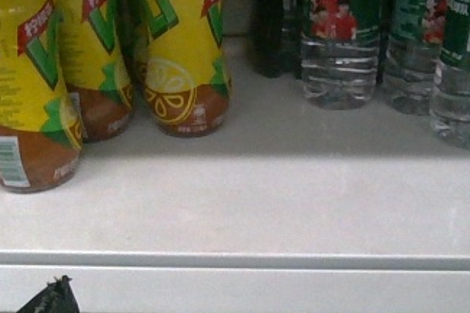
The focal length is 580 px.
### side-to-side offset of the shelf lip near (246, 286) from fingertips
(Unit: m)
The side offset from the fingertips to the shelf lip near (246, 286) works out to 0.014 m left.

### Is the shelf lip near (246, 286) beyond where the jaws end up after a 0.4 m advance along their pointing direction?
No.

